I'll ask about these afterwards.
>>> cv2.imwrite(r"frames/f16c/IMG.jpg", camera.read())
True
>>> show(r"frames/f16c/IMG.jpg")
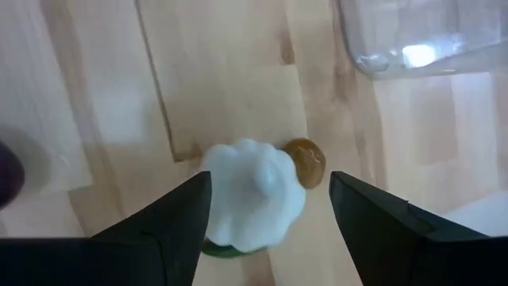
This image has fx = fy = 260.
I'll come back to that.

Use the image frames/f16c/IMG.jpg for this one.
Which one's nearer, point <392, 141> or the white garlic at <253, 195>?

the white garlic at <253, 195>

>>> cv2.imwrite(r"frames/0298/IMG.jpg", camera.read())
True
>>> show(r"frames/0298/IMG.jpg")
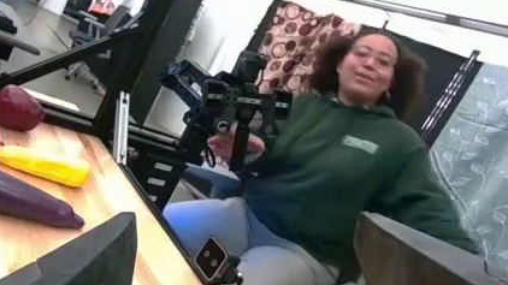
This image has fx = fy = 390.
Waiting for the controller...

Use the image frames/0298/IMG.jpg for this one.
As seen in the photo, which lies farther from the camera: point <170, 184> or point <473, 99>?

point <473, 99>

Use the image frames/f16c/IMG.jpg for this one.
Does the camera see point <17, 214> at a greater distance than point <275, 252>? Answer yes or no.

no

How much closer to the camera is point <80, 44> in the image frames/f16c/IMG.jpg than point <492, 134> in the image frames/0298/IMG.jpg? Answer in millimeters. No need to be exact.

1553 mm

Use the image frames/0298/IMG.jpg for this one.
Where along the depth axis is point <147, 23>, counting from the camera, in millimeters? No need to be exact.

724 mm

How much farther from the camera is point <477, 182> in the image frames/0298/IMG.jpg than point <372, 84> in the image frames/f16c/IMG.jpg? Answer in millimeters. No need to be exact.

1465 mm

